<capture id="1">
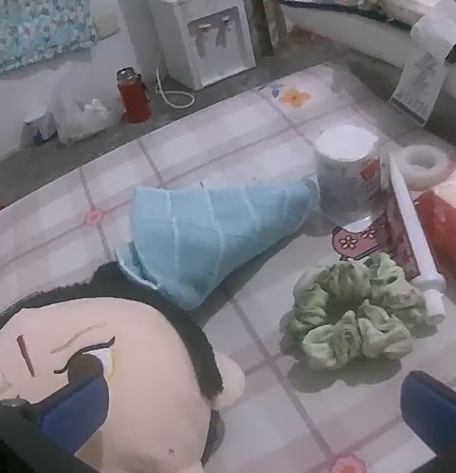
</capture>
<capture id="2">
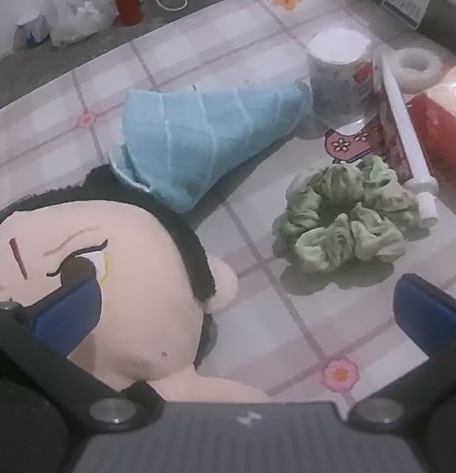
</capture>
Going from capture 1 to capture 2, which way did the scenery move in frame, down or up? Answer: up
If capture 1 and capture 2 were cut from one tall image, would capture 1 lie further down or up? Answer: up
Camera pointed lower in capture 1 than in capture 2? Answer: no
